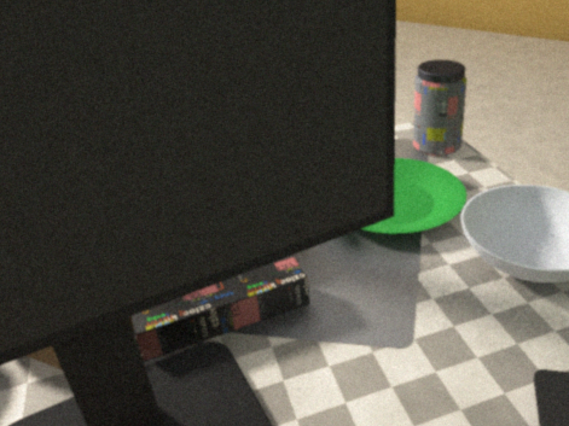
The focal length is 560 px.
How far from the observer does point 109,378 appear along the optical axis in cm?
47.3

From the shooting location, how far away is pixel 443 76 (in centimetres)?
83.7

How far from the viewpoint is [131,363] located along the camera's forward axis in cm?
47.6

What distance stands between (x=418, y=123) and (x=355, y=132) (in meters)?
0.487

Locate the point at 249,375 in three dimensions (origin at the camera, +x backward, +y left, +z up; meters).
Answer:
(-0.571, 0.033, -0.162)

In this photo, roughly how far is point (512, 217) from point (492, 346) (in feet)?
0.738

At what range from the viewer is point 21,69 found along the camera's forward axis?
0.331 meters

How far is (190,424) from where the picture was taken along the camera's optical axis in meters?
0.521

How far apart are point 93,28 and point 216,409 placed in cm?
35.0

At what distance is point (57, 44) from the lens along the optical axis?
1.090 ft

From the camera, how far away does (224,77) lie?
1.256 ft

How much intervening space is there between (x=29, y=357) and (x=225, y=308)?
0.692 feet

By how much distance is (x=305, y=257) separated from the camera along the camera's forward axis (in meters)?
0.721

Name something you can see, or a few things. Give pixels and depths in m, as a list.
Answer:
- bowl (539,232): 0.705 m
- jar (439,106): 0.862 m
- box (221,308): 0.604 m

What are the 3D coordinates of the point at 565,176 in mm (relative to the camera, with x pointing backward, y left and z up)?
(-2095, -1112, 142)
